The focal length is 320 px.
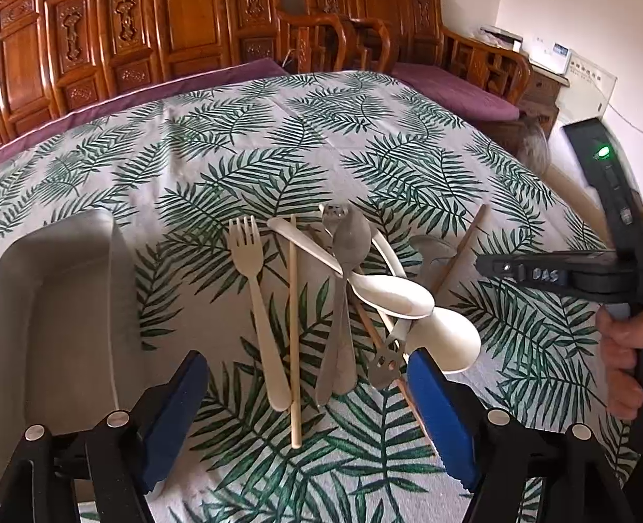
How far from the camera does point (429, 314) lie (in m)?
0.199

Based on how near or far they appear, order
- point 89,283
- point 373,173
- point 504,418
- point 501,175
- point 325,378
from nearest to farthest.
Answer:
1. point 504,418
2. point 325,378
3. point 89,283
4. point 373,173
5. point 501,175

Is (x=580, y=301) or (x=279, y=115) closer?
(x=580, y=301)

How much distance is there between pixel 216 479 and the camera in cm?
14.0

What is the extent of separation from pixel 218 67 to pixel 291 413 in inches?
48.26

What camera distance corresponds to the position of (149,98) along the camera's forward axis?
796mm

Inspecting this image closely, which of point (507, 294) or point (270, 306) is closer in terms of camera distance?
point (270, 306)

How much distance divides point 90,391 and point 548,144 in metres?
2.032

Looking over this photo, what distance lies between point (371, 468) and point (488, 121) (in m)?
1.122

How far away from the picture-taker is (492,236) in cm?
29.3

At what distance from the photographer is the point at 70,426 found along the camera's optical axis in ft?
0.461

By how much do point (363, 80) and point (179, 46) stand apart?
0.782 meters

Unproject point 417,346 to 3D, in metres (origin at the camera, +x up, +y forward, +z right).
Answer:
(-0.055, 0.197, 0.063)

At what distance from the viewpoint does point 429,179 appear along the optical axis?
13.75 inches

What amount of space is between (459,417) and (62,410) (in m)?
0.234

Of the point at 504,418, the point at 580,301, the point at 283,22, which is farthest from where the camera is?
the point at 283,22

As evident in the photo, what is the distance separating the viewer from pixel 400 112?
487 millimetres

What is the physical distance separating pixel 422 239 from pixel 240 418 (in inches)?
8.30

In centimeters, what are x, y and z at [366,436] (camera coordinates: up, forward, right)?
(-10.2, 16.5, 2.7)

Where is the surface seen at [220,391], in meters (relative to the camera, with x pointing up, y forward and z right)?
(-0.079, 0.177, -0.061)

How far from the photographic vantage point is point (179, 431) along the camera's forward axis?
0.274ft

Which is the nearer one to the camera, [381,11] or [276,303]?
[276,303]

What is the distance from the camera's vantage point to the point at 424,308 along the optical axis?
0.202 metres
